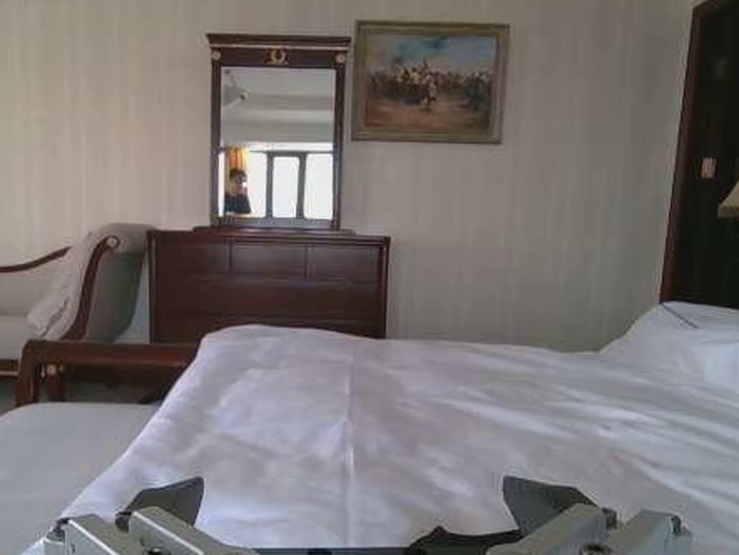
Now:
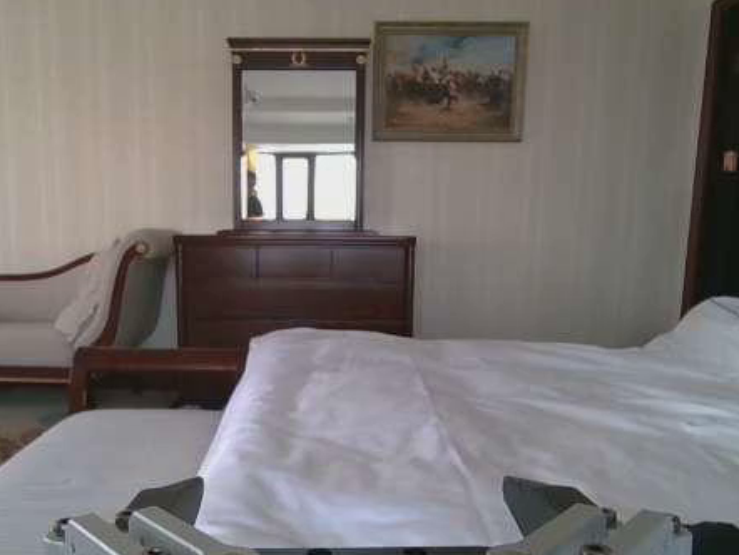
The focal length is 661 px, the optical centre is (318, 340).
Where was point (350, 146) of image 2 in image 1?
[329, 145]
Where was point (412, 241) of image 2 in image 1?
[386, 241]
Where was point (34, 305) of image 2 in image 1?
[8, 297]
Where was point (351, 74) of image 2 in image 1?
[331, 73]
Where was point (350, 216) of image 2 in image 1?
[329, 215]
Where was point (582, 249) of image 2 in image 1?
[560, 253]
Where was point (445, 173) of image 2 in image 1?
[424, 174]
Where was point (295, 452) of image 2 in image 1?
[194, 447]
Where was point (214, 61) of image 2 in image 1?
[194, 56]
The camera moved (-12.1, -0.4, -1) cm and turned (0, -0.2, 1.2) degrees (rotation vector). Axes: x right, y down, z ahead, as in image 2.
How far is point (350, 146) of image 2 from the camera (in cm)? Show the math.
Match in image 1: (329, 145)
Lens distortion: small
With the camera's turn undone = (329, 145) rotated by (0, 0.2, -1.2) degrees = (327, 145)
Parallax in x = 327 - 350 = -23 px
Pixels from centre = 327 - 318 = 9 px
Depth = (focal length · move right - pixels from centre · move ahead) / parallax = (661 · (-12.1) - 9 · (-1)) / (-23) = (-7998.1 - (-9)) / (-23) = -7989.1 / (-23) = 347.4 cm
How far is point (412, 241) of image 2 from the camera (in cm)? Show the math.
Match in image 1: (386, 241)
Lens distortion: small
With the camera's turn undone = (386, 241) rotated by (0, 0.2, -1.2) degrees = (386, 240)
Parallax in x = 386 - 412 = -26 px
Pixels from centre = 386 - 318 = 68 px
Depth = (focal length · move right - pixels from centre · move ahead) / parallax = (661 · (-12.1) - 68 · (-1)) / (-26) = (-7998.1 - (-68)) / (-26) = -7930.1 / (-26) = 305.0 cm
